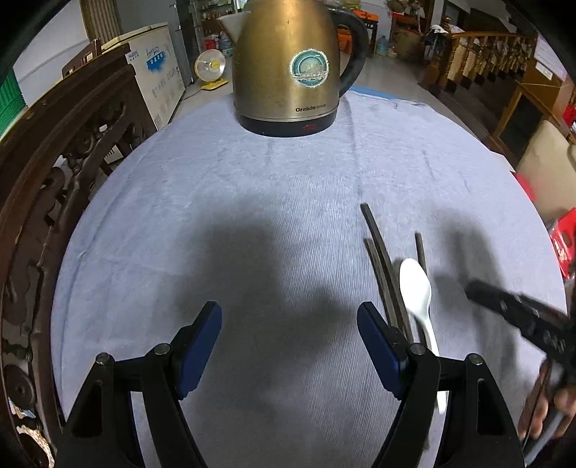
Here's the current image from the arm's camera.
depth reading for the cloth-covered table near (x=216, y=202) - 223 mm
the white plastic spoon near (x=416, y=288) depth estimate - 164 mm
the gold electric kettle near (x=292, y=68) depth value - 192 mm
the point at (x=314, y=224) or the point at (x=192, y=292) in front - the point at (x=192, y=292)
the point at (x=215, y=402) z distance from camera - 136 mm
